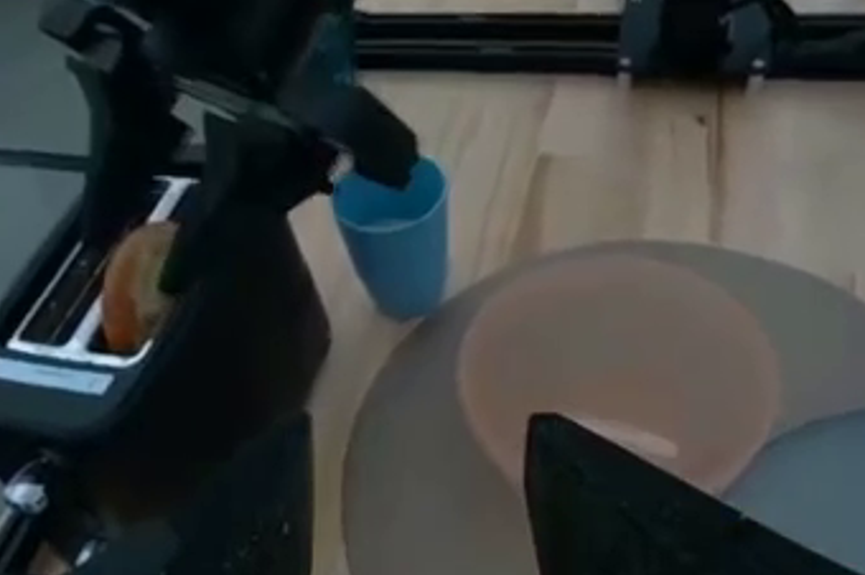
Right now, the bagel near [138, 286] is 343 millimetres from the gripper tips.
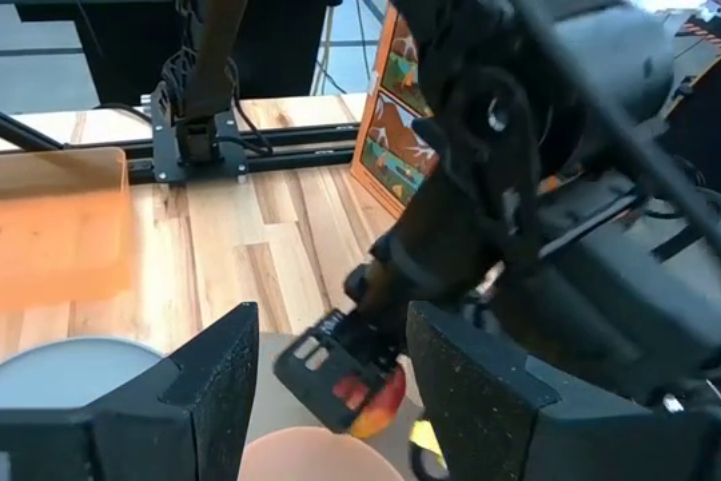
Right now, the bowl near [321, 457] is 286 millimetres from the gripper tips.
